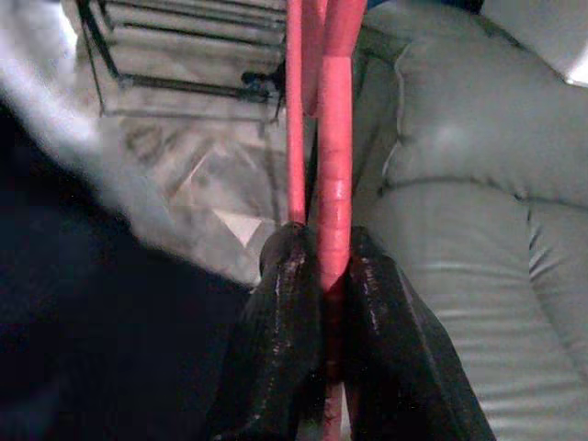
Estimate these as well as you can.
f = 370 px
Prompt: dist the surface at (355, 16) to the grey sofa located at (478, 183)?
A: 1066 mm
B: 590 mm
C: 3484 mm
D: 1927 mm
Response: B

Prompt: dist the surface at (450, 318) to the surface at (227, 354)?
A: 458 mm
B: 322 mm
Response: A

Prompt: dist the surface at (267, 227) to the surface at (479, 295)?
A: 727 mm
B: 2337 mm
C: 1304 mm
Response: A

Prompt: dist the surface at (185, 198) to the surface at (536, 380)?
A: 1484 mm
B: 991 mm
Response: B

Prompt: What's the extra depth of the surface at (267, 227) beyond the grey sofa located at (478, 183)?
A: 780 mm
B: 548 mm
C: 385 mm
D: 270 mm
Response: B

